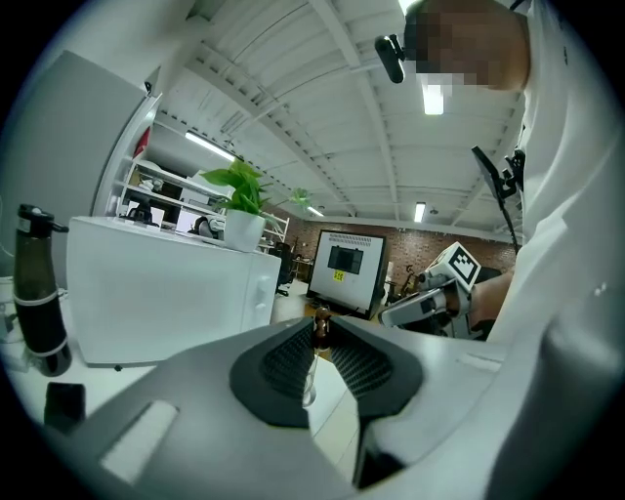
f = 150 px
How do the spot at <326, 207> and the spot at <232, 270> compare, which is closer to the camera? -> spot at <232, 270>
Depth order question: does the spot at <321, 172> come after the spot at <270, 210> going away from the camera? Answer yes or no. -> no
Need the closer of the spot at <223, 124> and the spot at <289, 214> to the camera. -> spot at <223, 124>
Give the 3D distance separating the spot at <232, 270> and the spot at <341, 222>. Answer in m. Just the number. -> 4.79
need distance the spot at <326, 207> to the spot at <289, 214>
Answer in m. Just the number. -> 1.27
What's the camera's distance to the spot at <341, 222>? Answer in m. Just the number. -> 4.87
What's the spatial distance between the spot at <321, 172> and the spot at <223, 124>? Answer in m. Just the number. -> 2.12
